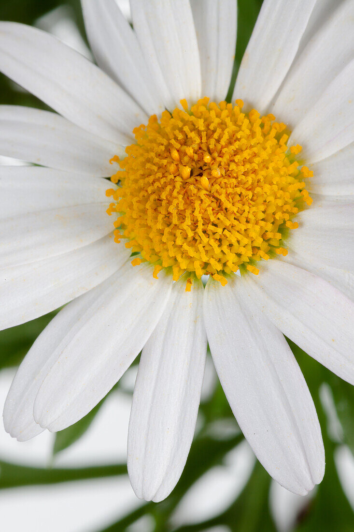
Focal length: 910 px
Prompt: How far away from the viewer does the white daisy petal at pixel (167,395) sit?
Response: 6.8 cm

Prompt: How far away from the viewer does the disc floret sit?
Response: 6.8 cm

Prompt: How far away from the viewer does point (109,40) sit?
Response: 7.2 cm

